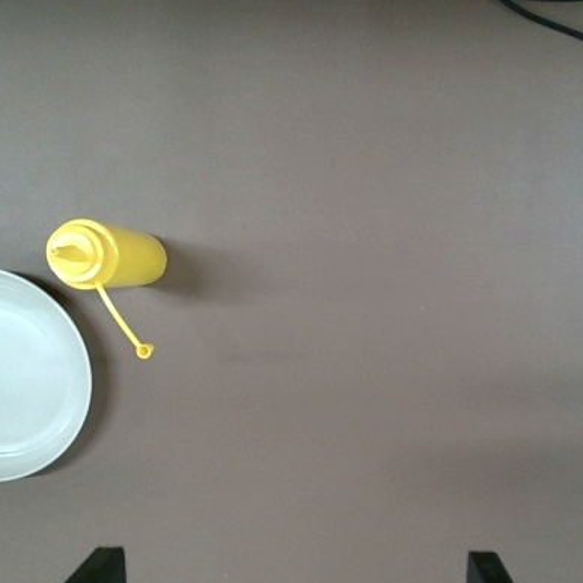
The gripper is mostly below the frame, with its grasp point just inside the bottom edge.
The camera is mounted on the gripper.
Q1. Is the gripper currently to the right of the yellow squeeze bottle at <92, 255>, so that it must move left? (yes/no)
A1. yes

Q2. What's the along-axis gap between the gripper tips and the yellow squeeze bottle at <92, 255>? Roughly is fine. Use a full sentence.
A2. Counting only the direction the gripper points, the yellow squeeze bottle at <92, 255> is ahead of the jaw tips by 25 cm.

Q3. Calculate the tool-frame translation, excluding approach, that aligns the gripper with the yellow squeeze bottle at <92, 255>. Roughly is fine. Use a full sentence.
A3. The sideways and vertical offset from the gripper's axis to the yellow squeeze bottle at <92, 255> is 16 cm left and 10 cm up.

